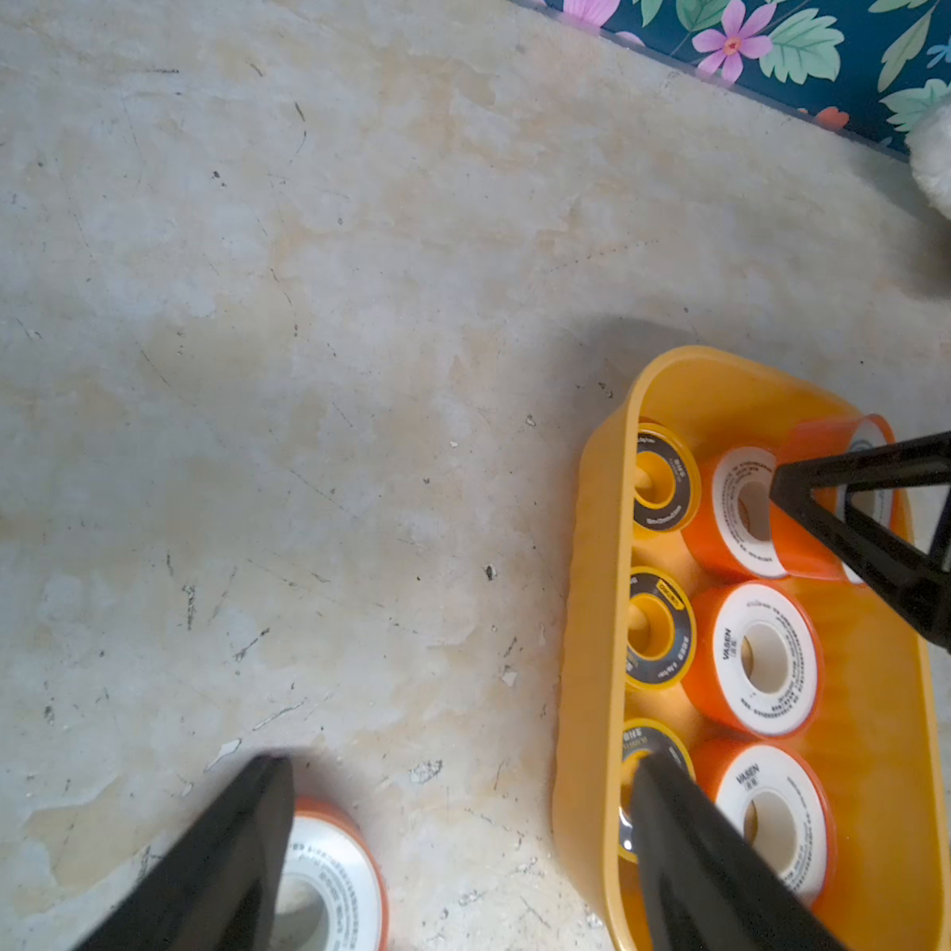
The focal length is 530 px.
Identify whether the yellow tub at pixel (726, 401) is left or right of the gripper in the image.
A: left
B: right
B

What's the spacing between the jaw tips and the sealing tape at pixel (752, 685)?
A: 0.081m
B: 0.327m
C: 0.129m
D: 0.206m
D

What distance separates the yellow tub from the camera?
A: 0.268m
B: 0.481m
A

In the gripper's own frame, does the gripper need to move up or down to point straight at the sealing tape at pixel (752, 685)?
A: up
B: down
B

